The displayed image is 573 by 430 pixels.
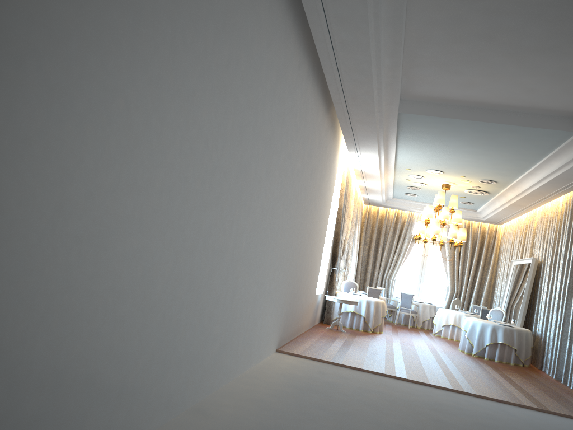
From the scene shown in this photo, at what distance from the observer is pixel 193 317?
418cm

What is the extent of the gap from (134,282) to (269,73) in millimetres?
2910

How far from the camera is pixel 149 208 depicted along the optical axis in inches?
124

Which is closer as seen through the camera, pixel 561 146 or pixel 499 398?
pixel 499 398

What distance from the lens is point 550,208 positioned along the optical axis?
41.8 feet

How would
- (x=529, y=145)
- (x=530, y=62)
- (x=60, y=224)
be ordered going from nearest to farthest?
(x=60, y=224) → (x=530, y=62) → (x=529, y=145)

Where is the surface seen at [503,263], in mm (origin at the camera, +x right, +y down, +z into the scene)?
(7371, 1664, 16869)

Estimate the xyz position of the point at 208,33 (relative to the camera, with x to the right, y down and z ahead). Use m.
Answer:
(-0.56, -1.31, 3.58)

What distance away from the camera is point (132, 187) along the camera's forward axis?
2.90 meters

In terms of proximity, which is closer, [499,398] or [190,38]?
[190,38]

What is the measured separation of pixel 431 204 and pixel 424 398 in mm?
11858

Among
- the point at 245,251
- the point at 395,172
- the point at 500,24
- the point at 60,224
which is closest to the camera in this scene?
the point at 60,224

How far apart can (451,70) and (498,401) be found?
4.83m

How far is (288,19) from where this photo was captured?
5.54 metres

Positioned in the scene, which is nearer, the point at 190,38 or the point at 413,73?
the point at 190,38

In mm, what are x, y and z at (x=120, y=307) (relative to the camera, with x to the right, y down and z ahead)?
(-998, 557, 2986)

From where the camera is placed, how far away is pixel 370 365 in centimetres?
794

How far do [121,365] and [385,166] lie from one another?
34.0ft

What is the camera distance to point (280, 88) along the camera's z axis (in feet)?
18.6

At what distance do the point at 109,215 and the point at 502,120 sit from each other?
295 inches

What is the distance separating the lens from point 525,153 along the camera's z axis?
384 inches

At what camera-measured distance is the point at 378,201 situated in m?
17.7

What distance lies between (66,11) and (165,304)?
6.90ft
